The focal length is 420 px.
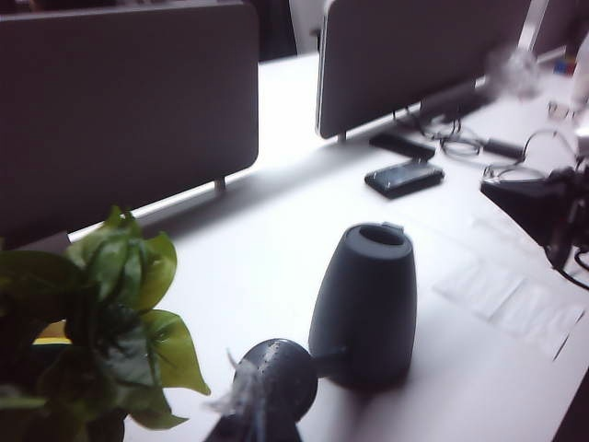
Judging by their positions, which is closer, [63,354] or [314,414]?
[63,354]

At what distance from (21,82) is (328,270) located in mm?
470

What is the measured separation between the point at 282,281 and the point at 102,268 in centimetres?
40.1

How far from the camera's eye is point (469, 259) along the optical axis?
72.4cm

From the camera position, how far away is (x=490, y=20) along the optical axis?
1367 mm

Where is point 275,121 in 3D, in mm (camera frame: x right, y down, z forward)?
(-78, -297, 1225)

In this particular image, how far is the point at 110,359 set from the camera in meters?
0.257

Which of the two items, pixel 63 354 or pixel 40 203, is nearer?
pixel 63 354

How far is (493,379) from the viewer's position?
0.526 metres

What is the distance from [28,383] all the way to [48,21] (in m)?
0.498

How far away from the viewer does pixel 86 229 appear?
72.5 cm

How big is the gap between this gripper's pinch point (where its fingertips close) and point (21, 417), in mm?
178

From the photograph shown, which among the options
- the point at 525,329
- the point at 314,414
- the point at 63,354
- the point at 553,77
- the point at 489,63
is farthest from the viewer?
the point at 553,77

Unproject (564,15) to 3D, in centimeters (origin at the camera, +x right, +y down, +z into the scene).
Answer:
(120.8, -95.4, 192.0)

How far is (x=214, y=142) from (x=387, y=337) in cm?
51.9

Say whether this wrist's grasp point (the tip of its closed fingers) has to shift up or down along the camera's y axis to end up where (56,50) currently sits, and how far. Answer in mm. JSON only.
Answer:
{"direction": "up", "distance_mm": 269}

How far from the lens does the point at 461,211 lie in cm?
85.5

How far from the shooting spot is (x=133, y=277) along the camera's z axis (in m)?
0.276

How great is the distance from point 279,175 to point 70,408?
2.467ft

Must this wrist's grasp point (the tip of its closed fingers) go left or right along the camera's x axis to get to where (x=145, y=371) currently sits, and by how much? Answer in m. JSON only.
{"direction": "left", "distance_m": 0.084}

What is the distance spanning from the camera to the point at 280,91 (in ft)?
4.771

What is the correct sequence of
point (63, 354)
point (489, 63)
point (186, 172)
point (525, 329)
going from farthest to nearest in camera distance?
point (489, 63) → point (186, 172) → point (525, 329) → point (63, 354)

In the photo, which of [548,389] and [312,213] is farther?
[312,213]

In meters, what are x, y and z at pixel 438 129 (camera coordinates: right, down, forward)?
(0.401, -0.274, 1.235)

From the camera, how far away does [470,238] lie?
775 millimetres

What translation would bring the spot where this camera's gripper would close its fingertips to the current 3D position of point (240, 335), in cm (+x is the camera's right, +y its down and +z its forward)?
(-7.4, 11.6, 47.1)

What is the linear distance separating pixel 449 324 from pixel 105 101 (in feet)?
1.990
